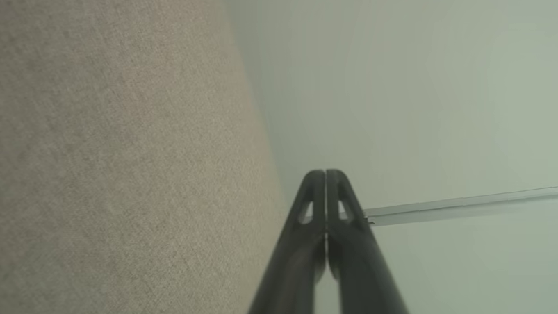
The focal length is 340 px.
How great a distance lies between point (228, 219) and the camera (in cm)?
32.7

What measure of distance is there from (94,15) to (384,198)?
830mm

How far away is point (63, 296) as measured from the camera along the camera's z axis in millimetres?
172

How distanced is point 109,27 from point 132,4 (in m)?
0.03

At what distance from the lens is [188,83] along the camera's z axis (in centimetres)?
29.5

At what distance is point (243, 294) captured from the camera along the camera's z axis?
1.103 ft

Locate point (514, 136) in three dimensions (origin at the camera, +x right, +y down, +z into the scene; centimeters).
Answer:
(56.4, -4.9, 74.2)

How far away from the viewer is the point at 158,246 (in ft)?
0.77

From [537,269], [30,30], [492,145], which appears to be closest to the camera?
[30,30]

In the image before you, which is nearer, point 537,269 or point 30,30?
point 30,30

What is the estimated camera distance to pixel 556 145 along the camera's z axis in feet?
2.38

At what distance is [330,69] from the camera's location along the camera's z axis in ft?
2.49

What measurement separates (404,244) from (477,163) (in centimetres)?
32.9

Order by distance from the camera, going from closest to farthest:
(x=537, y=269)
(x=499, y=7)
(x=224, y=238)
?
(x=224, y=238) → (x=499, y=7) → (x=537, y=269)

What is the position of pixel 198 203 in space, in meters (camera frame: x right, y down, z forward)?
(-0.063, 0.037, 0.282)

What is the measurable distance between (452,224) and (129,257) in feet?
3.01

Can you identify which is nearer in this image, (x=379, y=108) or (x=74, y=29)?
(x=74, y=29)

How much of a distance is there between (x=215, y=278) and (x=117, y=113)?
0.15 m

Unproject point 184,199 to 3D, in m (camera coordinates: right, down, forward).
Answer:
(-0.069, 0.031, 0.265)

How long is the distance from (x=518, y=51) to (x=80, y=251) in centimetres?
80.9

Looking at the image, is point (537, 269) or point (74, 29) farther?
point (537, 269)

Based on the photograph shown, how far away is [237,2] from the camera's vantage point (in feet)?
2.38

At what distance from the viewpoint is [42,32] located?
0.17 meters
